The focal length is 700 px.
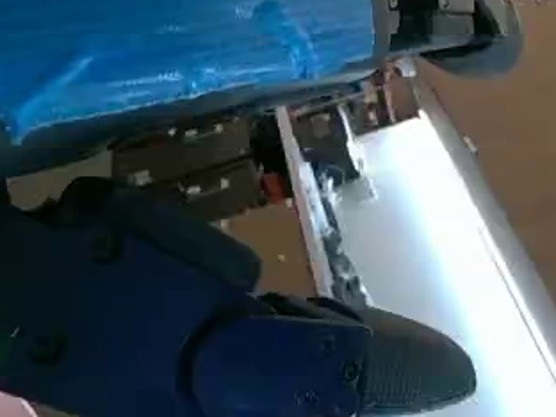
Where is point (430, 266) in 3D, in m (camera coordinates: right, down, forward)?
(0.637, 0.242, 2.859)

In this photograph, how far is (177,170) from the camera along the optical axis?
10.416 ft

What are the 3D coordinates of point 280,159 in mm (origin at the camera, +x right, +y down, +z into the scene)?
(21, -214, 3096)

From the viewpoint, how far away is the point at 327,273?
2463 mm

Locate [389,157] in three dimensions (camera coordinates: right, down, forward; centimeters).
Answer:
(55.8, -25.2, 344.2)

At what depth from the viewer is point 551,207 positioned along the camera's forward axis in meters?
2.253

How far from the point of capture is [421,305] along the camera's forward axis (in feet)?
8.955

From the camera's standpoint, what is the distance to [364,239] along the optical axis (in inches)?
121.45

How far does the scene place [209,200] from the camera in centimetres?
295.4

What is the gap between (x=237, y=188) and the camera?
9.752ft

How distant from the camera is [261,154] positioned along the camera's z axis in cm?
312.8

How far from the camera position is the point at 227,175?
3.058 m
